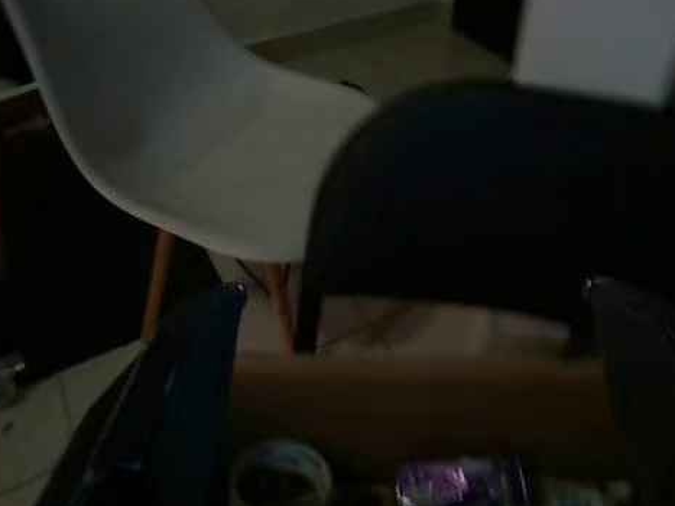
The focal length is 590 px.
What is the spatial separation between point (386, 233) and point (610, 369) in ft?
1.163

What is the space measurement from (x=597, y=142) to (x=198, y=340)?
0.372 metres

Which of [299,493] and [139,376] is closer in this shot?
[139,376]

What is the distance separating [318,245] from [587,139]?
21.5 cm

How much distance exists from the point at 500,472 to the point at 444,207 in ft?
0.635

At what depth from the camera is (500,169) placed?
16.31 inches

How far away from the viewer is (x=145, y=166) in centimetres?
86.4

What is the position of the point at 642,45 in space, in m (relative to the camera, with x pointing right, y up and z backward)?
(0.211, 0.143, -0.385)

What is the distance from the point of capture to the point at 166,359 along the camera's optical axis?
8.3 cm

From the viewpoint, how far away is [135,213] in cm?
81.0

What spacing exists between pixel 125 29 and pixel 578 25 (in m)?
0.676

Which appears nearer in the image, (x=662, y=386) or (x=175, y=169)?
(x=662, y=386)

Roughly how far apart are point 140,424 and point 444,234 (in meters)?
0.382

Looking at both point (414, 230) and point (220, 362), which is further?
point (414, 230)

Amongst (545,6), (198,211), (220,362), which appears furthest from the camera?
(198,211)

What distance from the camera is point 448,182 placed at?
42.7cm

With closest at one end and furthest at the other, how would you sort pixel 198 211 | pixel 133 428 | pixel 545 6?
pixel 133 428, pixel 545 6, pixel 198 211

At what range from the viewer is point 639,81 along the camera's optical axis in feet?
1.304

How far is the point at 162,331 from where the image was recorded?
90mm

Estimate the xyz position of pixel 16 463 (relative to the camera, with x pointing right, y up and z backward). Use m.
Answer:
(-0.512, -0.334, -0.995)

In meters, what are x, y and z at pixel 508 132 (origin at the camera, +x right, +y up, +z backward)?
(0.121, 0.086, -0.406)

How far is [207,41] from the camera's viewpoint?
944 millimetres

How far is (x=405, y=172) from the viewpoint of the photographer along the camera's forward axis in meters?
0.435
